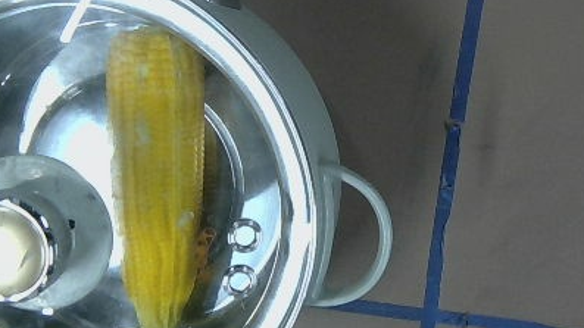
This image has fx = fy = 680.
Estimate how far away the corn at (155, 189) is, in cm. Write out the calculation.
Actual span ≈ 4.5 cm
Edges: (115, 189), (202, 189)
Span in the image = 202 - 115 = 87 px
Depth = focal length * actual span / span in the image = 680 * 4.5 / 87 = 35.2 cm
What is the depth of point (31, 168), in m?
0.31
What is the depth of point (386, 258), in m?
0.41
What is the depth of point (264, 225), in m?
0.39
